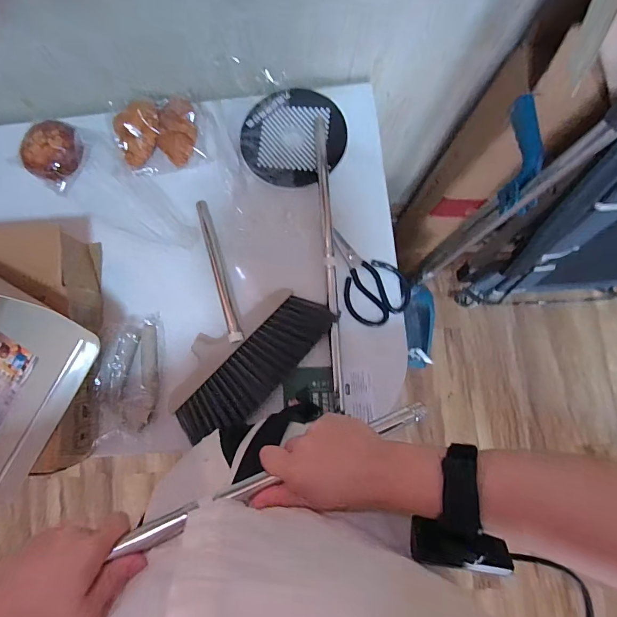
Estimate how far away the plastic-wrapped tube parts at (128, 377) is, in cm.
58.6
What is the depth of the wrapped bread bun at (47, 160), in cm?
63.0
